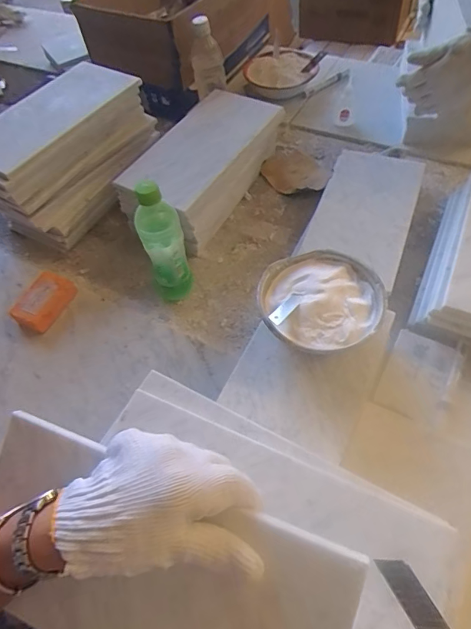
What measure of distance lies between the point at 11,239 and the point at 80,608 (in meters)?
0.682

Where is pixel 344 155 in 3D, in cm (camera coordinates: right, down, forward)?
(20.9, -30.5, 78.8)

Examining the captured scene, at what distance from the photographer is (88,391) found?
59.4 cm

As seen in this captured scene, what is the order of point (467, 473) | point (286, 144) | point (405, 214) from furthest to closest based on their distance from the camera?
point (286, 144) > point (405, 214) > point (467, 473)

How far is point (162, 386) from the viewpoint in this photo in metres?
0.421

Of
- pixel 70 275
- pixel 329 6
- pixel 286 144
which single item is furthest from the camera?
pixel 329 6

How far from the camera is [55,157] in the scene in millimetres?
626

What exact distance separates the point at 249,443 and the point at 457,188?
63.3 cm

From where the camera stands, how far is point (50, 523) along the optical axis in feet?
0.887

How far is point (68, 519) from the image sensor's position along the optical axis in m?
0.267

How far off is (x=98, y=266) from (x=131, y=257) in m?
0.062

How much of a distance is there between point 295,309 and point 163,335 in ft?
0.798

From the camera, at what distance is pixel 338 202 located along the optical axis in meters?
0.708

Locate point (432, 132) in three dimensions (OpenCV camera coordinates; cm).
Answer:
(36.6, -33.7, 76.3)

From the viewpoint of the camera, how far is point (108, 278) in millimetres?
725

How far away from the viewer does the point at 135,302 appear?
2.242 feet

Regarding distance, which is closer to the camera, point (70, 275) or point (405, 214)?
point (405, 214)

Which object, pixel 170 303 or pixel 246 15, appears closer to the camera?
pixel 170 303

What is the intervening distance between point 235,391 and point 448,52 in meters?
0.604

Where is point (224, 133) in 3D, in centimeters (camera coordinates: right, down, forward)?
(-1.9, -31.2, 71.1)

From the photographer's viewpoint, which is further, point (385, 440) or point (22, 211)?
point (22, 211)

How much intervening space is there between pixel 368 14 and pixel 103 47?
1.049 m

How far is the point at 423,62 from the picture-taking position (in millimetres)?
658
